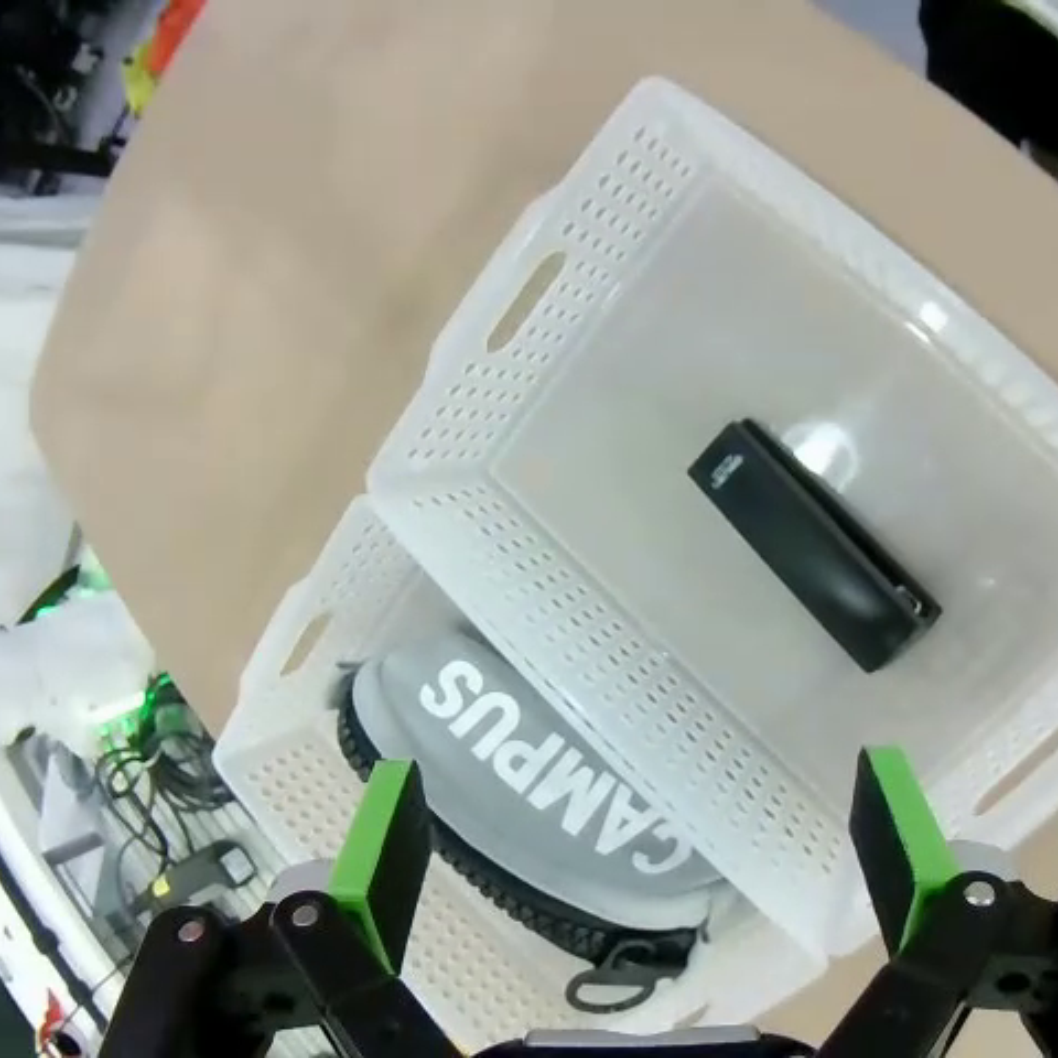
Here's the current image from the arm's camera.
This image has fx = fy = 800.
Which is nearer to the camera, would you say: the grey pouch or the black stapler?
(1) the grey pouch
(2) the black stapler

(2) the black stapler

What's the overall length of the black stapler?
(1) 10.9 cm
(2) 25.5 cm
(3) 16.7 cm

(1) 10.9 cm

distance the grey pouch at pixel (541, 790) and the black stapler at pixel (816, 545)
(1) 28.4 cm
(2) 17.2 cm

(2) 17.2 cm

